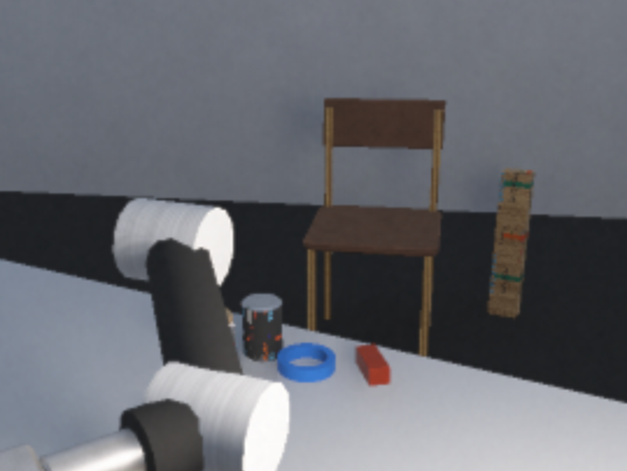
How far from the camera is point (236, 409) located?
611mm

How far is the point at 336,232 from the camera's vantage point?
2772mm

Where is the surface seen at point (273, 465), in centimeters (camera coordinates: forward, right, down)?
(66.0, -3.3, 18.9)

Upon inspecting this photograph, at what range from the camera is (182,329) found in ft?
2.300

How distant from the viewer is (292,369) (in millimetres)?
1427

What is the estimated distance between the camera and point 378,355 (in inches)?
57.24

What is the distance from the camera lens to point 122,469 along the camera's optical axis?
0.588 meters

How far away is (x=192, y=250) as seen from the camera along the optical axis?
2.596ft

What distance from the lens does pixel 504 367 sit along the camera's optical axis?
2838 mm

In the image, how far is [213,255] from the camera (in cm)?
83.2
